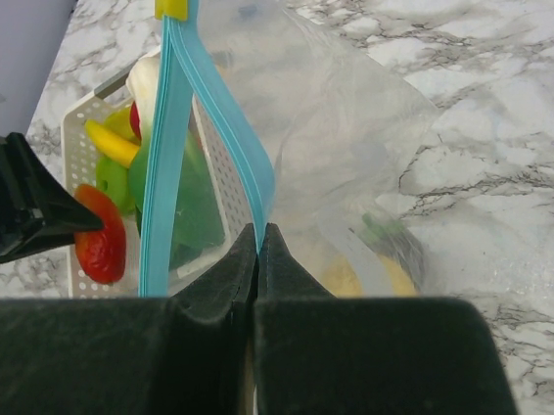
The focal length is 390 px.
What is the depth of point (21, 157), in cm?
34.6
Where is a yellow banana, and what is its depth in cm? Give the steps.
Pixel: (112, 145)
Edge pixels: (102, 153), (114, 132)
Apparent span = √((114 − 102)² + (153 − 132)²) = 24 px
Actual span ≈ 3.0 cm
Distance = focal length × actual span / apparent span = 390 × 3.0 / 24 = 48.8 cm
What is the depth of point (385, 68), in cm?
43.8
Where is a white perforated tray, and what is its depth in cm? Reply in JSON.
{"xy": [96, 104], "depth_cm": 52.4}
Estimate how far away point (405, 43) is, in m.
0.437
